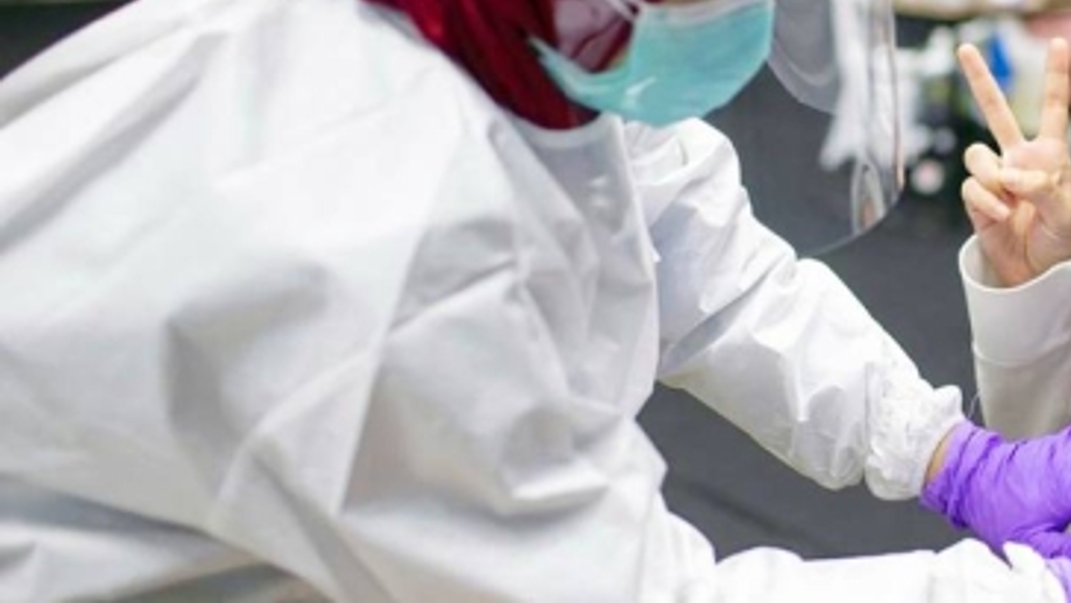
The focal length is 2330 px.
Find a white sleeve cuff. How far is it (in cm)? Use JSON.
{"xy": [1028, 307], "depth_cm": 166.6}
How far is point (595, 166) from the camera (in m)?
1.409
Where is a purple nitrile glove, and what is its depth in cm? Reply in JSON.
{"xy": [1054, 469], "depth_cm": 156.6}
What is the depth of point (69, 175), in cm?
130.2
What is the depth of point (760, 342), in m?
1.711
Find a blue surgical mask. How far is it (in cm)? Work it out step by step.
Pixel: (678, 57)
Edge pixels: (566, 95), (772, 22)
Size in pixels = √((772 − 566)² + (95 − 22)²) = 219 px
Physical size ≈ 13.0 cm
Distance from the camera = focal length × physical size / size in pixels = 2330 × 13.0 / 219 = 138.3 cm
